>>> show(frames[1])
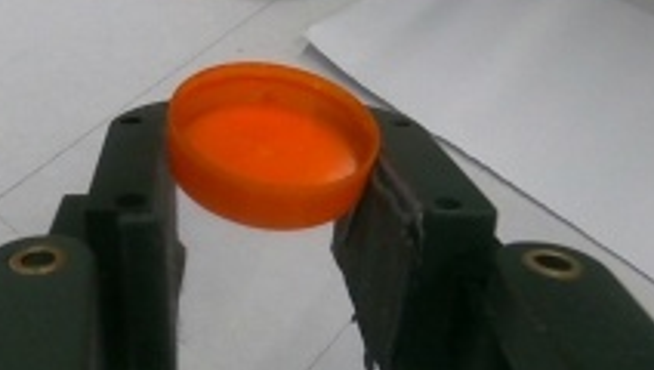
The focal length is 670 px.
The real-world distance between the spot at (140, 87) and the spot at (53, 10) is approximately 0.05 meters.
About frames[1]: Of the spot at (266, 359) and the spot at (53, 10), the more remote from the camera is the spot at (53, 10).
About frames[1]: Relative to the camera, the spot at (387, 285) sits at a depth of 0.09 meters.
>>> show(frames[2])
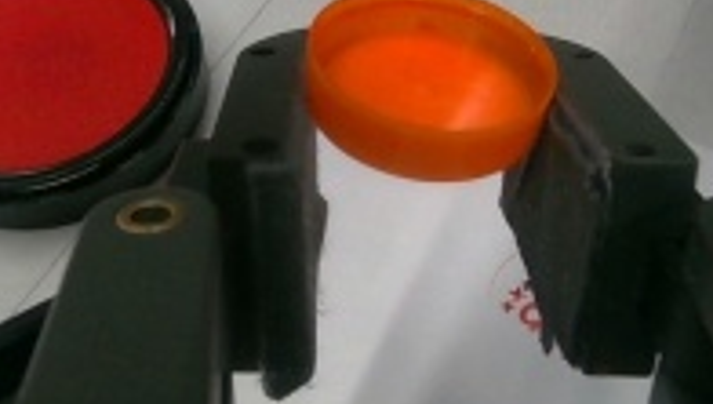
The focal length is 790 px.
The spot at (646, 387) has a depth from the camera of 0.14 meters.
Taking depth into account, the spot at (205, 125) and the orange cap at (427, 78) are 0.10 meters apart.
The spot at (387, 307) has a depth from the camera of 0.15 meters.
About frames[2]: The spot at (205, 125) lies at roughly 0.18 meters from the camera.
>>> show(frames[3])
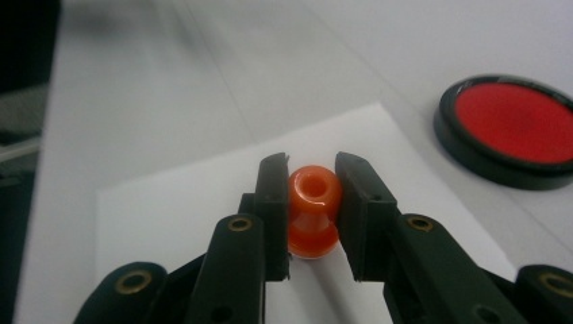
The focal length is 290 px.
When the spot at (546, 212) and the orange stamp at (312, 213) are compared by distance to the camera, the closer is the orange stamp at (312, 213).
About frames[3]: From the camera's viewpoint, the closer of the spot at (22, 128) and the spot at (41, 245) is the spot at (41, 245).
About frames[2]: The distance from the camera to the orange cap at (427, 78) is 0.08 meters.
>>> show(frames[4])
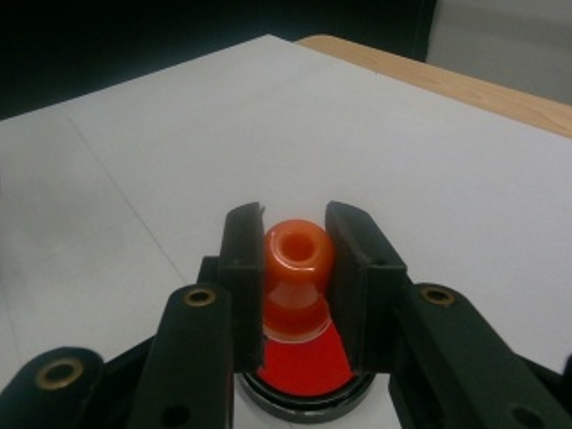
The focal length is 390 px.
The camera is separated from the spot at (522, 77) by 1.42 meters.
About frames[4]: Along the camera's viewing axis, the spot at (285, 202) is 0.27 meters out.
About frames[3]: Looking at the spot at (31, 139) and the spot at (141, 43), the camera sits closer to the spot at (141, 43).
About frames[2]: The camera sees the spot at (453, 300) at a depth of 0.15 meters.
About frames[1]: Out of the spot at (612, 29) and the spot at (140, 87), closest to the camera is the spot at (140, 87).
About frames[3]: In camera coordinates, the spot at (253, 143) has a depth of 0.16 meters.
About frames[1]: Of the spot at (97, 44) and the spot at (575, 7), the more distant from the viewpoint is the spot at (575, 7).
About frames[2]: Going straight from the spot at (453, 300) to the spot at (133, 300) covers 0.10 meters.
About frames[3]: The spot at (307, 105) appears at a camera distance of 0.17 meters.
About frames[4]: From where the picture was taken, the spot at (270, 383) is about 0.16 meters away.
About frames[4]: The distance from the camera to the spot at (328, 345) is 0.18 meters.
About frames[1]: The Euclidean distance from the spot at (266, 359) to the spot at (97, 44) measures 0.12 meters.
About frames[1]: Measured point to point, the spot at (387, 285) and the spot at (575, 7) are 0.20 meters apart.
